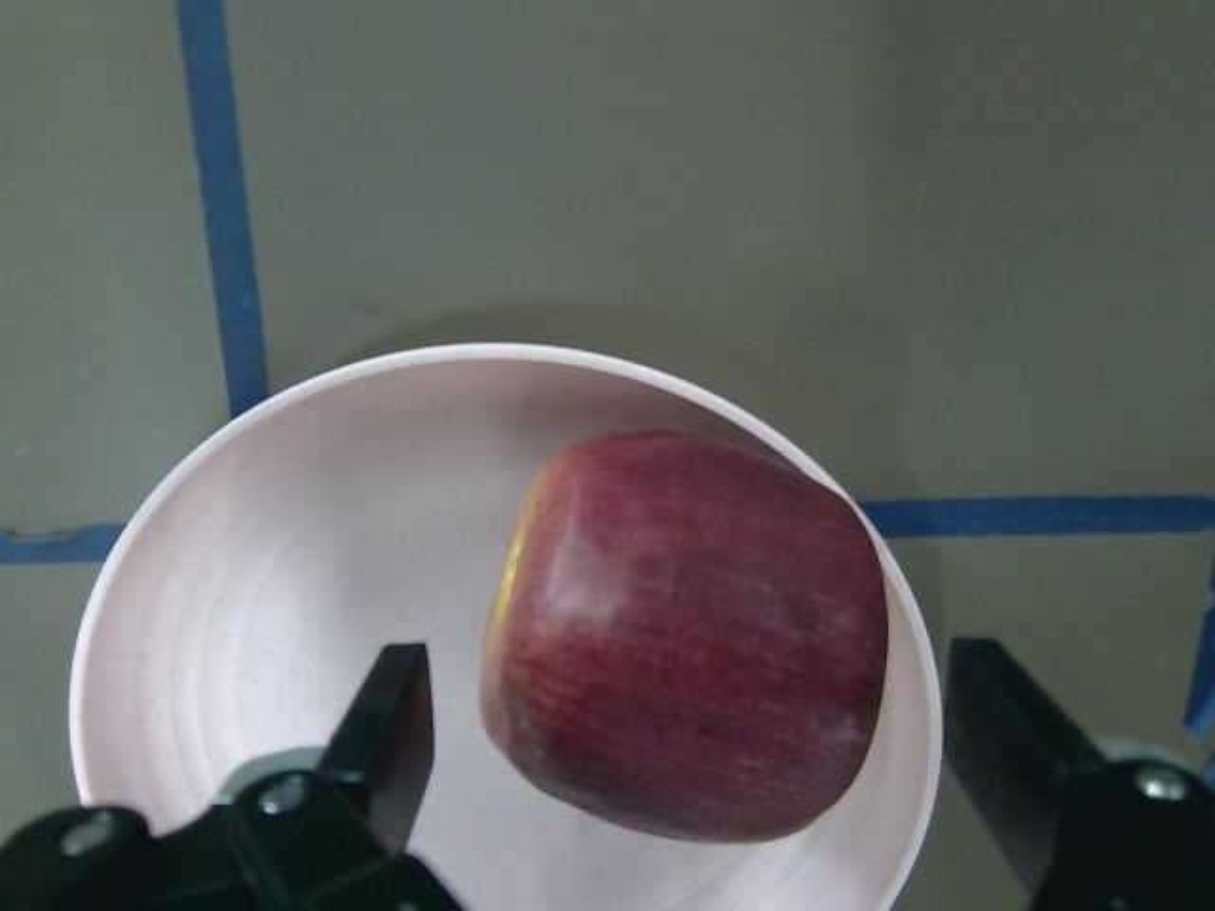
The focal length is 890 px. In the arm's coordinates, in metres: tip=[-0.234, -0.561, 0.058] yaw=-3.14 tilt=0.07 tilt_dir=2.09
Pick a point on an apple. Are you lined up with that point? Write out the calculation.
Apple: at (686, 655)
Spot straight below the gripper: (686, 667)
Offset right in the picture ≈ -0.001 m
Offset up in the picture ≈ 0.011 m
Picture right, in the arm's axes = (cos(yaw), sin(yaw)) = (cos(-3.14), sin(-3.14)) = (-1.000, -0.002)
Picture up, in the arm's axes = (-sin(yaw), cos(yaw)) = (0.002, -1.000)
Move = offset right × picture right + offset up × picture up = -0.001 × (-1.000, -0.002) + 0.011 × (0.002, -1.000) = (0.001, -0.011) m
Target = tip + move = (-0.234, -0.561) + (0.001, -0.011) = (-0.233, -0.572) m
Distance to move = √(0.001² + (-0.011)²) = 0.011 m
Lined up (within 0.02 m)? 0.011 < 0.02, so yes
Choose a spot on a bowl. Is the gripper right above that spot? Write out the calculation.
Bowl: at (338, 526)
Spot straight below the gripper: (686, 667)
Offset right in the picture ≈ -0.077 m
Offset up in the picture ≈ 0.008 m
Picture right, in the arm's axes = (cos(yaw), sin(yaw)) = (cos(-3.14), sin(-3.14)) = (-1.000, -0.002)
Picture up, in the arm's axes = (-sin(yaw), cos(yaw)) = (0.002, -1.000)
Move = offset right × picture right + offset up × picture up = -0.077 × (-1.000, -0.002) + 0.008 × (0.002, -1.000) = (0.077, -0.008) m
Target = tip + move = (-0.234, -0.561) + (0.077, -0.008) = (-0.157, -0.569) m
Distance to move = √(0.077² + (-0.008)²) = 0.077 m
Lined up (within 0.02 m)? 0.077 ≥ 0.02, so no
